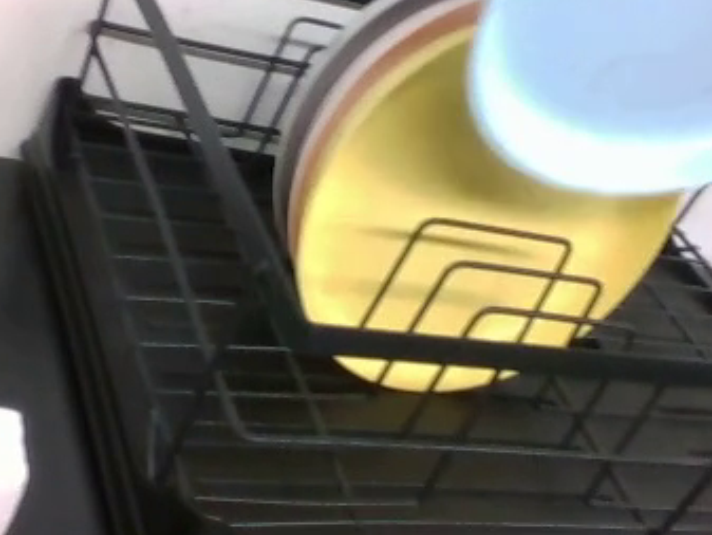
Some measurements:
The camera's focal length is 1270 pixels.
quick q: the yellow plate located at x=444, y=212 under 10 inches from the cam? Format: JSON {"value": false}
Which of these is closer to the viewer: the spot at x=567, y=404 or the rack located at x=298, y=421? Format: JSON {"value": "rack located at x=298, y=421"}
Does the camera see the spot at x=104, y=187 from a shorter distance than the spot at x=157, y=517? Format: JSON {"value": false}
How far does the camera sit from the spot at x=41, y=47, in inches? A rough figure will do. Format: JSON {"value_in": 27}
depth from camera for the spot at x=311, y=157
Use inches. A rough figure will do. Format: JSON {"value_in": 22}
